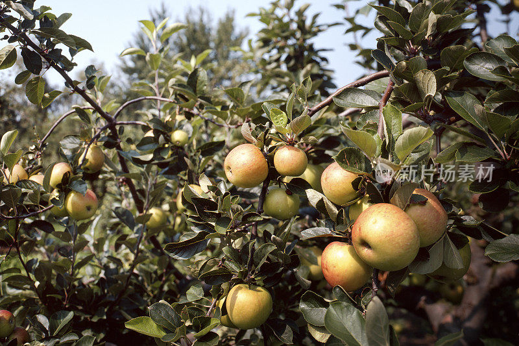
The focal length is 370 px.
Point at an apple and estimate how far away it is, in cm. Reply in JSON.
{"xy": [385, 237], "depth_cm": 37.7}
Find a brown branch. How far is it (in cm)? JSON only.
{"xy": [350, 85], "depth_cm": 54.9}
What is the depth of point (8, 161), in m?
0.589
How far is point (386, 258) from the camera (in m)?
0.384
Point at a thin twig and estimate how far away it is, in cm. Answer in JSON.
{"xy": [382, 107], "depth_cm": 46.0}
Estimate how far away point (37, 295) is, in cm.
71.0
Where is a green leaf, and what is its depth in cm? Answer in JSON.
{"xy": [484, 65], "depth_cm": 49.8}
